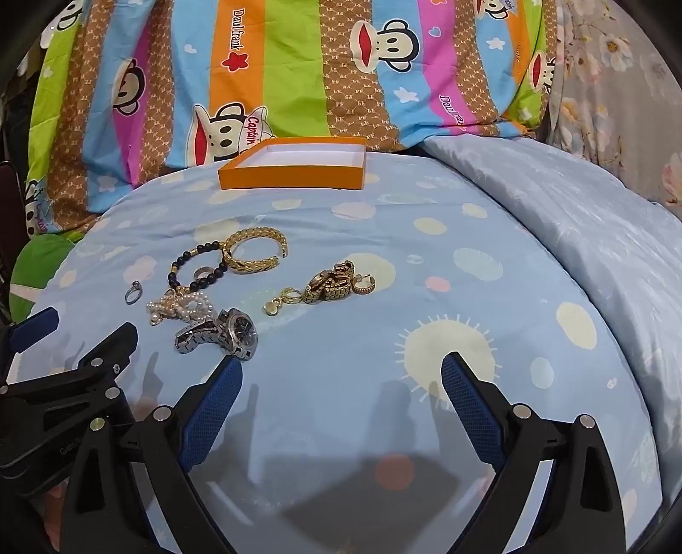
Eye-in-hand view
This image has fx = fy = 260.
The point at x=261, y=333 and the point at x=275, y=130: which one is nearer to the camera? Answer in a sentence. -> Of the two, the point at x=261, y=333 and the point at x=275, y=130, the one nearest the camera is the point at x=261, y=333.
Report the depth value at the point at x=248, y=424. A rough figure will do. Answer in a sentence. -> The point at x=248, y=424 sits 12 centimeters from the camera.
I need to know which of the point at x=234, y=182 and the point at x=363, y=407 is farther from the camera. Answer in a sentence. -> Of the point at x=234, y=182 and the point at x=363, y=407, the more distant from the viewpoint is the point at x=234, y=182.
In this photo, does the point at x=235, y=446 lie less than 20 centimeters from the point the shot was taken from? -> yes
how far away is the point at x=217, y=467 from the camera in this shot
A rough figure will do. Answer in a sentence. -> The point at x=217, y=467 lies at roughly 10 centimeters from the camera.
Can you estimate how far the point at x=363, y=407 is from the point at x=234, y=182? A rough figure will do. Answer in a sentence. -> A straight line from the point at x=234, y=182 to the point at x=363, y=407 would be 33 centimeters long.
